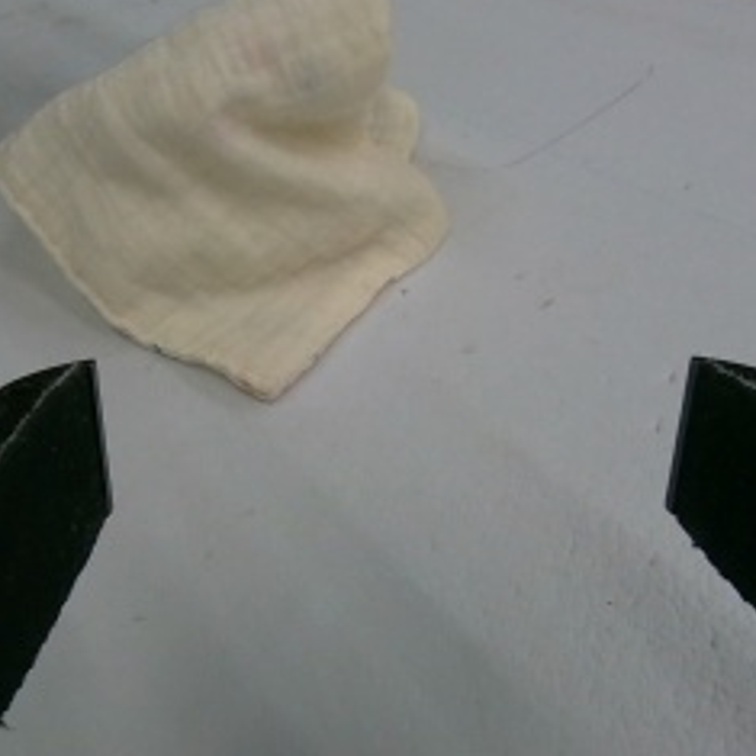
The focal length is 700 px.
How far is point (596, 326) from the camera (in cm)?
21.1
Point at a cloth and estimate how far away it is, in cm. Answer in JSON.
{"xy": [246, 210], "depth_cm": 22.1}
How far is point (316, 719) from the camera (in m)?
0.140
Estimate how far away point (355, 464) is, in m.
0.182
